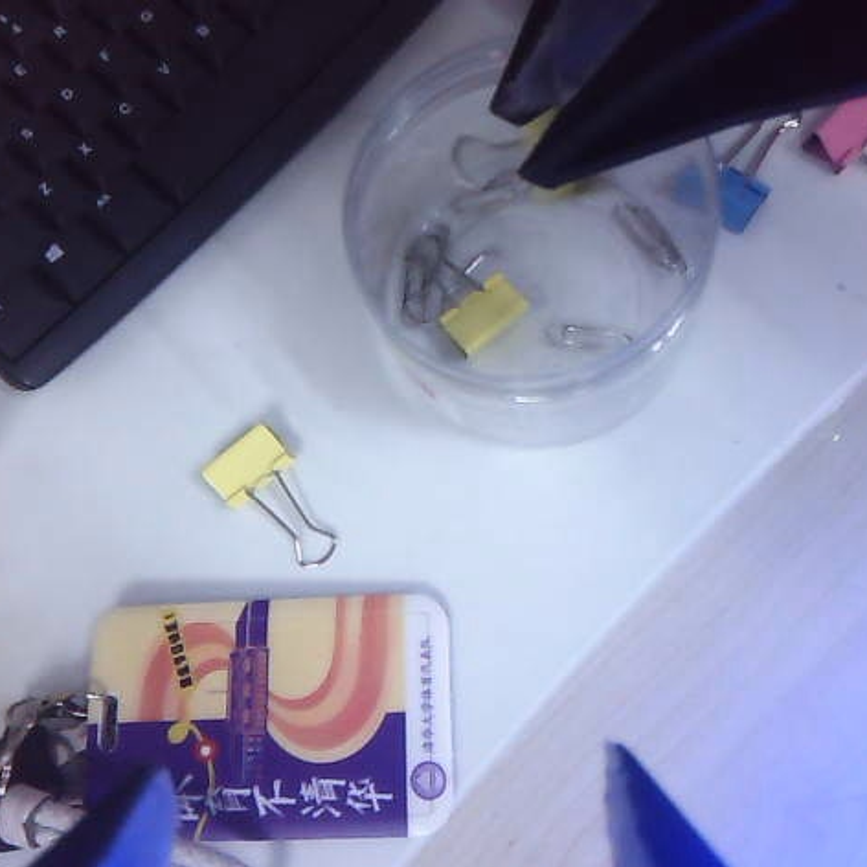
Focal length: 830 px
Give the straight-line distance between the pink clip and the tool tip. Tell me briefly. Answer: 0.257m from the fingertips.
